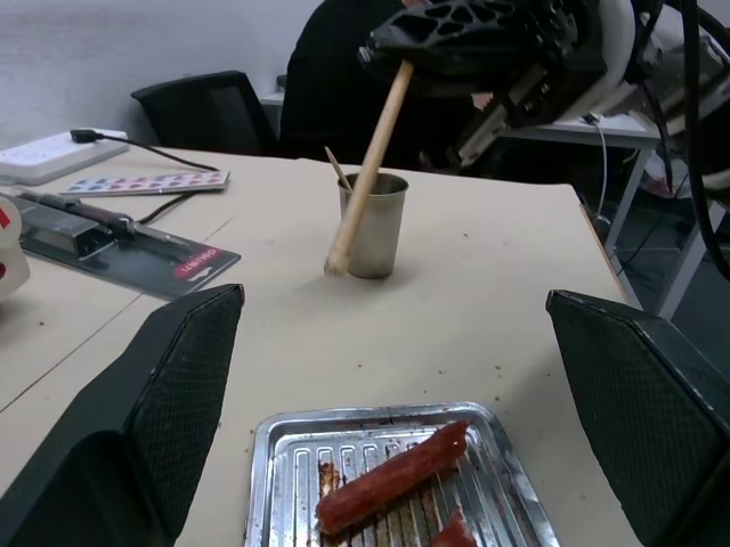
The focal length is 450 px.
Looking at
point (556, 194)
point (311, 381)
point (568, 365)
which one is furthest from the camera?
point (556, 194)

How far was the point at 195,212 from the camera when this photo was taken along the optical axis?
54.4cm

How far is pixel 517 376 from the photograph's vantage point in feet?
0.99

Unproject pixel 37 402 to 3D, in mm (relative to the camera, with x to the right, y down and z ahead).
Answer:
(-201, 79, 274)

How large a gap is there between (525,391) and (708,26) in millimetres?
217

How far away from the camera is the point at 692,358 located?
0.07 meters

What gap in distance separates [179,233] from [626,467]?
1.604ft

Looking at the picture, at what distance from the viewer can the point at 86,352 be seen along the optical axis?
0.32 metres

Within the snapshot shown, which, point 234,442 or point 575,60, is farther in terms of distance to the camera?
point 234,442

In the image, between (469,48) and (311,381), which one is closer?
(469,48)

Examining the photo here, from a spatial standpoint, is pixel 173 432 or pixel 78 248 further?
pixel 78 248

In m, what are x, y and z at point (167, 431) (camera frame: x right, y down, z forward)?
(-0.028, 0.023, 0.064)

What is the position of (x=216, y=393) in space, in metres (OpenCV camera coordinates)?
(-0.028, 0.022, 0.084)

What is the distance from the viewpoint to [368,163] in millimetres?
166

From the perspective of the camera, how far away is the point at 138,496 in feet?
0.20

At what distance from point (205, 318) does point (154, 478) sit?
0.090 ft

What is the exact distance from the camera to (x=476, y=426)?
0.26 m

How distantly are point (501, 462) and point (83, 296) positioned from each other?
0.35 m

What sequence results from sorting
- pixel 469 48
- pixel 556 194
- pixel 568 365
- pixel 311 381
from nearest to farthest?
1. pixel 568 365
2. pixel 469 48
3. pixel 311 381
4. pixel 556 194

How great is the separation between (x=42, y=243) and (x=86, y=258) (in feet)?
0.19

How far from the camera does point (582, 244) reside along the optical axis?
49.6 cm

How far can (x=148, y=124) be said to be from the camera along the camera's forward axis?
0.83 meters

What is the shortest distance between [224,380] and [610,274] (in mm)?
447
